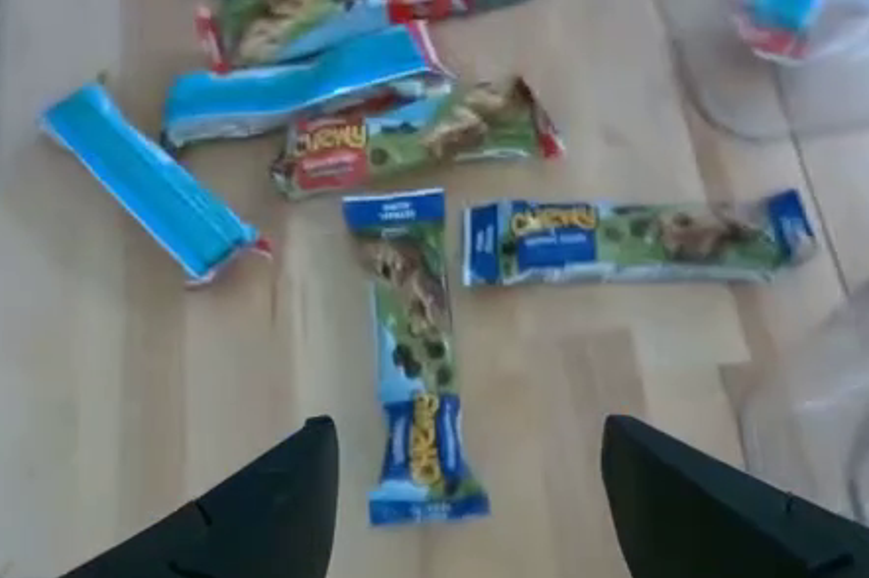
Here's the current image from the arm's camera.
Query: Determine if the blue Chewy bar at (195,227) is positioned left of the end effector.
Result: yes
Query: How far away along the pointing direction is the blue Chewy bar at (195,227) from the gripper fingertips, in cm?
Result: about 15.7 cm
